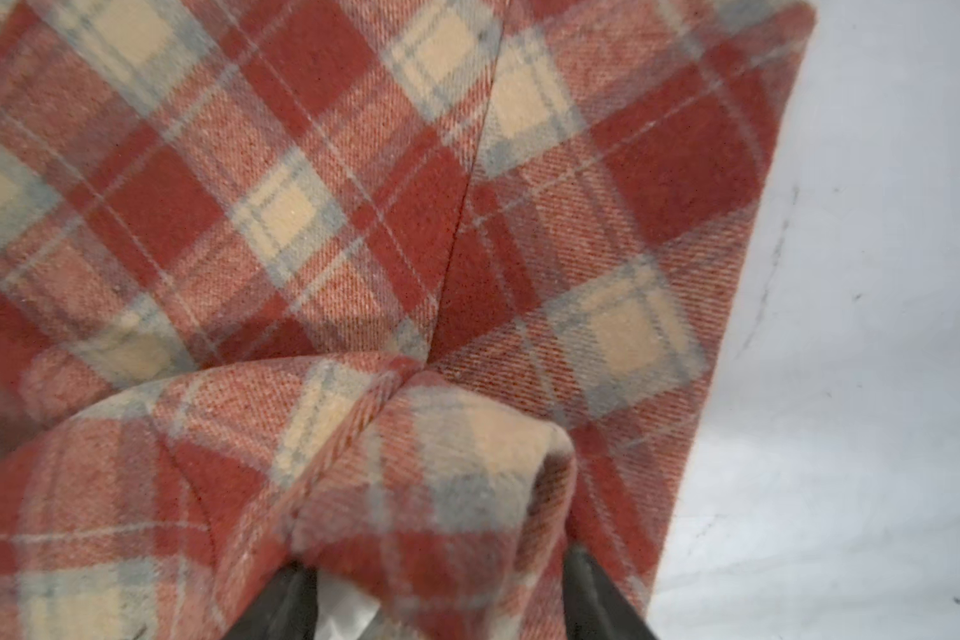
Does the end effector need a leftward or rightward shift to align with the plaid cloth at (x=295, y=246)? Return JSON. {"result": "left"}
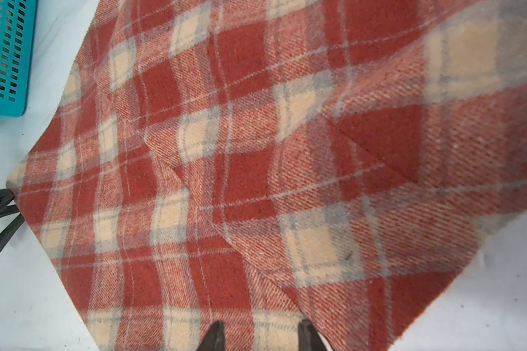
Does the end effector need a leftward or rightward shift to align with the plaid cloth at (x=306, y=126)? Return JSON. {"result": "right"}
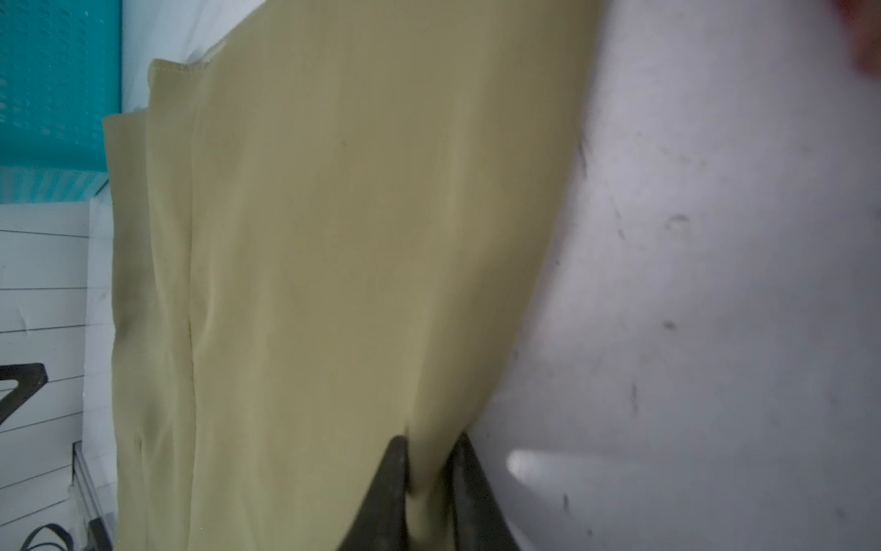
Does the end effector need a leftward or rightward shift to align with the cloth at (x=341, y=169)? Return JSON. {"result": "left"}
